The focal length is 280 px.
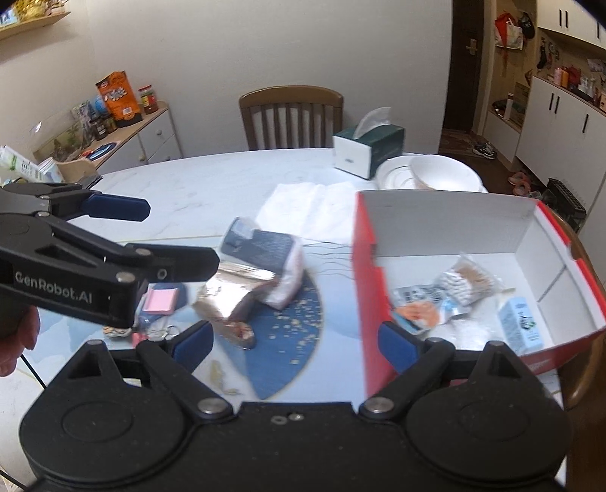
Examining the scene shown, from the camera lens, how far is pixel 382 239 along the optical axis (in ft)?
1.157

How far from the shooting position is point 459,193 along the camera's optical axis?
297 mm

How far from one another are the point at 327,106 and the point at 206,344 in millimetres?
1159

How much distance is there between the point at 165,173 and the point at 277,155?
0.913 ft

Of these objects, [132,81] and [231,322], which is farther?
[132,81]

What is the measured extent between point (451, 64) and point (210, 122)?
245.1cm

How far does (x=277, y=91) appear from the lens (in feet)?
3.392

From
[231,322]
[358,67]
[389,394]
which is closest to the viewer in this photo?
[389,394]

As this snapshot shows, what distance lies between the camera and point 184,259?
5.17 inches

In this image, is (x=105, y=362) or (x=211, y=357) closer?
(x=105, y=362)

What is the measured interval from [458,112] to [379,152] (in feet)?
9.110

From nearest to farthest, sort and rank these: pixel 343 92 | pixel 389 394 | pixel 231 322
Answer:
pixel 389 394 < pixel 231 322 < pixel 343 92

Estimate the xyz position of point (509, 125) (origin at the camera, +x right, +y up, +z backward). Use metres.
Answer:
(1.950, 1.223, -1.828)

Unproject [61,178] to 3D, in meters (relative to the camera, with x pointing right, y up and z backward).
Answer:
(-0.751, 0.255, -0.636)

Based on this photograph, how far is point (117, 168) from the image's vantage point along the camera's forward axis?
31.37 inches

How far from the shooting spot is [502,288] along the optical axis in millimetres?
318

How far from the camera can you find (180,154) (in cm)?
126.9

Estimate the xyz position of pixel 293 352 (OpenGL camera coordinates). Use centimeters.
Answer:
(-0.4, -10.2, -29.4)

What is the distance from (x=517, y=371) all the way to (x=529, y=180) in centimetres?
260.4

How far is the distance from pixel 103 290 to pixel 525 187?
2.578 metres

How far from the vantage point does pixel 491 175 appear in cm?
193.6

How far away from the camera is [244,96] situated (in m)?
1.044
